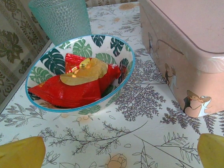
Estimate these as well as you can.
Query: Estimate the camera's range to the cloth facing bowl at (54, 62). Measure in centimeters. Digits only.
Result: 20.6
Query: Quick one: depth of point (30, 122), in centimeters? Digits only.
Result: 20.4
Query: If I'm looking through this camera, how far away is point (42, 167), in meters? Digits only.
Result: 0.161
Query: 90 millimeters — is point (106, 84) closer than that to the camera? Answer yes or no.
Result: no
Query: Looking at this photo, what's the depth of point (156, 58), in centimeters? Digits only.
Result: 21.2
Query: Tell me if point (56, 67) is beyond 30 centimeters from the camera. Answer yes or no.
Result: no
